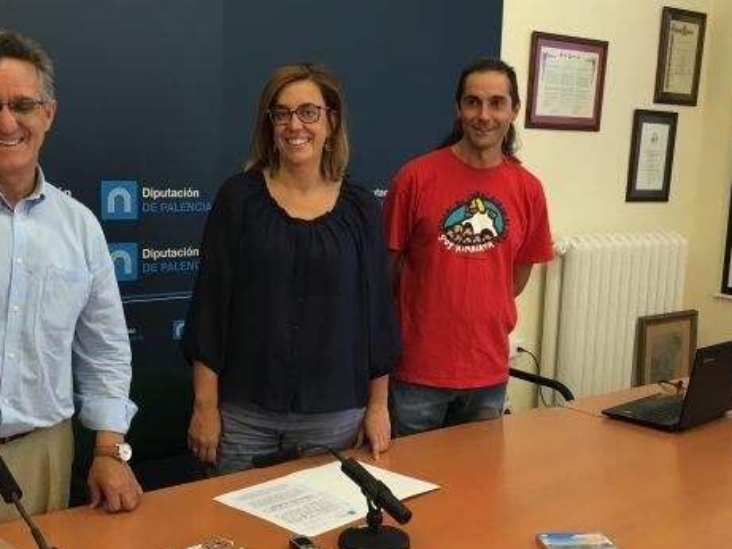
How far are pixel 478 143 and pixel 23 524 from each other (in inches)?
61.4

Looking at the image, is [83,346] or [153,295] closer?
[83,346]

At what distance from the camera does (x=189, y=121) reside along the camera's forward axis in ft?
10.3

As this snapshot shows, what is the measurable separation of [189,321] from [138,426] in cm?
69

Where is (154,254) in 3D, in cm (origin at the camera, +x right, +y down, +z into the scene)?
(-65, -6, 311)

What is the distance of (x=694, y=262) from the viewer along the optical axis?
5.24 meters

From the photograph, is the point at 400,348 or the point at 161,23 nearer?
the point at 400,348

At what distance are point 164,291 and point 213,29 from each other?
2.75ft

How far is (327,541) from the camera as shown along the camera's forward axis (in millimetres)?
1853

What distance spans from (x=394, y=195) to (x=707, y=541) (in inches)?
51.0

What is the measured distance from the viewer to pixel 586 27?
4554 millimetres

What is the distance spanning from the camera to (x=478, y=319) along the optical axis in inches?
109

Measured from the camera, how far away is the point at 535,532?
1939mm

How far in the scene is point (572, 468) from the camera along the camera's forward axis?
2348 mm

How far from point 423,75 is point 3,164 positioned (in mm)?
2208

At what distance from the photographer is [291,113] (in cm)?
224

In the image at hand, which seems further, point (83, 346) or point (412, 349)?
point (412, 349)

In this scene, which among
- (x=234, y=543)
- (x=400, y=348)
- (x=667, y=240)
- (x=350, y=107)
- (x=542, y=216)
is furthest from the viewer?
(x=667, y=240)

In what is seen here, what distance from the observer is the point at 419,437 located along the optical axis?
2525 mm

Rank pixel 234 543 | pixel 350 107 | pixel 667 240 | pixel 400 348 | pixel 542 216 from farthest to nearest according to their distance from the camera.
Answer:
pixel 667 240 → pixel 350 107 → pixel 542 216 → pixel 400 348 → pixel 234 543

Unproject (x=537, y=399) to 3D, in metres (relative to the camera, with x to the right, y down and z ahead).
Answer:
(0.81, 0.59, 4.59)

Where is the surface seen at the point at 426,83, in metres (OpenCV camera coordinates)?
(0.23, -0.73, 3.80)

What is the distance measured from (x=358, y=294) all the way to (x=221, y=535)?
2.24 feet
